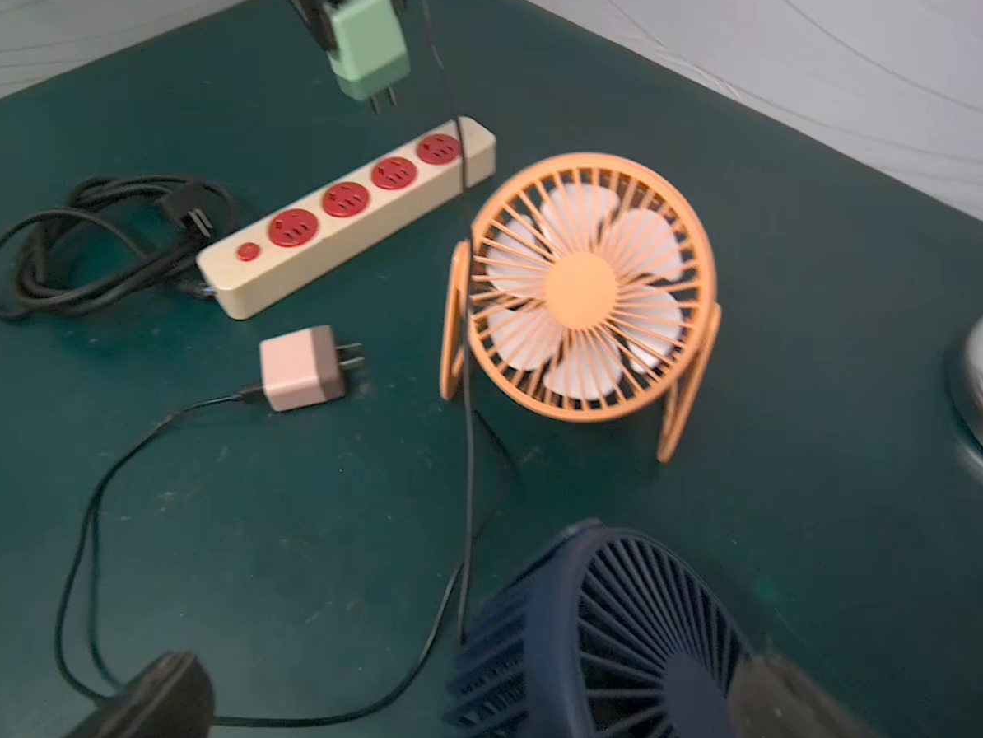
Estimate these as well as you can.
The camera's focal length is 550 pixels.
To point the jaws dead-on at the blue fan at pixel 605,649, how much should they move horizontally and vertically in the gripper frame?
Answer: Right by 4.7 centimeters, down by 6.5 centimeters.
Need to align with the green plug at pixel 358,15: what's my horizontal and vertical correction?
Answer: Left by 5.7 centimeters, up by 11.6 centimeters.
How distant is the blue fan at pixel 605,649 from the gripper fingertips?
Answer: 10.0 centimeters.
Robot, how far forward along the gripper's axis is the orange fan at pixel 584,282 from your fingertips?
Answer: 22.9 centimeters.
